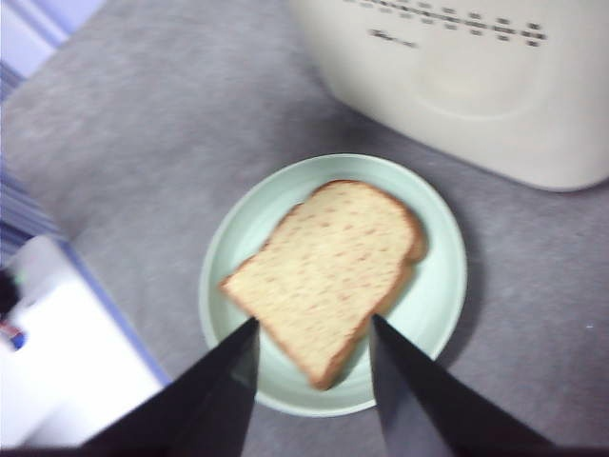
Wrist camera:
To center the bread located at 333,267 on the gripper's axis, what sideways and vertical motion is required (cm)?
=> right by 1.5 centimetres / down by 6.8 centimetres
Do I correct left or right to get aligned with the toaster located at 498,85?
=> right
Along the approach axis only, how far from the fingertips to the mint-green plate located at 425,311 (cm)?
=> 15.2 centimetres
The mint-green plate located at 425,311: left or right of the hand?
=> right
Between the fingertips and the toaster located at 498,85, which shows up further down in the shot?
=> the fingertips
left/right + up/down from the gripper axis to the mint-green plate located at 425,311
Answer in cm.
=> right by 7.8 centimetres / down by 9.0 centimetres
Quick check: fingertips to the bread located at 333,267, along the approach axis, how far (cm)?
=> 17.6 centimetres
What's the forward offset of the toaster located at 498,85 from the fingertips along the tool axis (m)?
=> 0.136 metres
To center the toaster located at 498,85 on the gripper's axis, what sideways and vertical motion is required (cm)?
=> right by 9.8 centimetres / up by 6.0 centimetres
